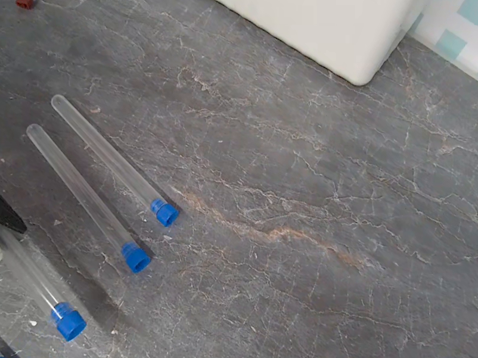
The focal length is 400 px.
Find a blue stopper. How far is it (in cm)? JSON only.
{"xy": [135, 255], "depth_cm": 30.7}
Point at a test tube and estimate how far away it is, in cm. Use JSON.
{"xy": [87, 196], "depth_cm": 33.1}
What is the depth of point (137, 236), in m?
0.33
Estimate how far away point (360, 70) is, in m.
0.41
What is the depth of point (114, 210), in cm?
33.6
